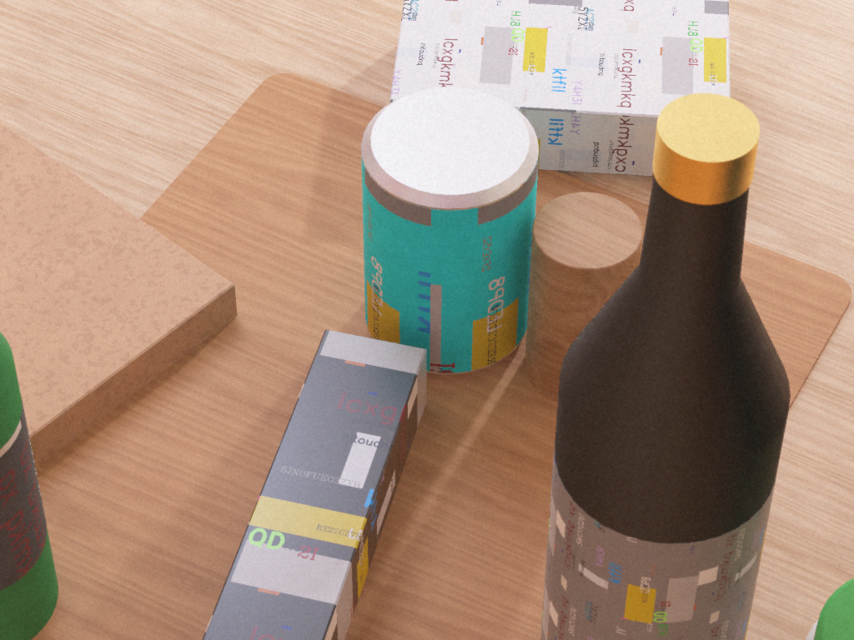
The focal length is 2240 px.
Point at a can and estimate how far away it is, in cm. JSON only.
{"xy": [449, 226], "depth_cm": 91.6}
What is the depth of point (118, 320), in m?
0.981
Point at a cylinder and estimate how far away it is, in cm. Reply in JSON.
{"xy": [574, 275], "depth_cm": 91.8}
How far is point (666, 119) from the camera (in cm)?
65.6
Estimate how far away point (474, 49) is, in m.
1.078
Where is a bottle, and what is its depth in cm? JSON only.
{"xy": [670, 412], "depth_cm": 70.4}
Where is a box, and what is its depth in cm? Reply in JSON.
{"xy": [571, 67], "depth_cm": 106.9}
